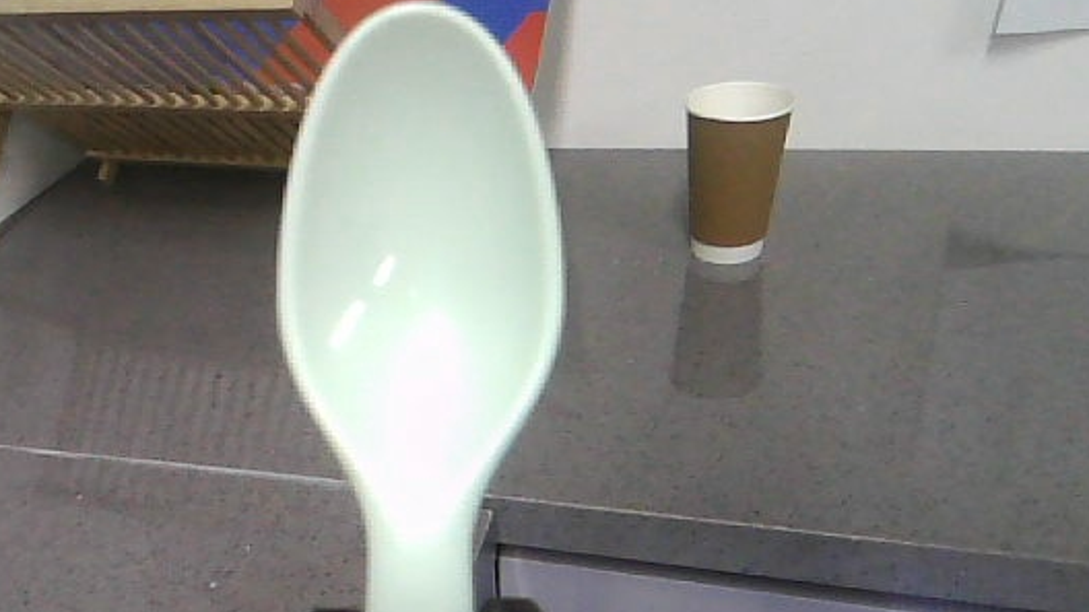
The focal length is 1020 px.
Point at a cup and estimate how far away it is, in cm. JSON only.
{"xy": [739, 120], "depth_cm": 78.2}
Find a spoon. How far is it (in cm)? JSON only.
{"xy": [419, 233], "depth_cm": 17.9}
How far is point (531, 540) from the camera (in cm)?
66.3
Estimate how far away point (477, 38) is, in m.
0.163
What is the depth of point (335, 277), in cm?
17.4
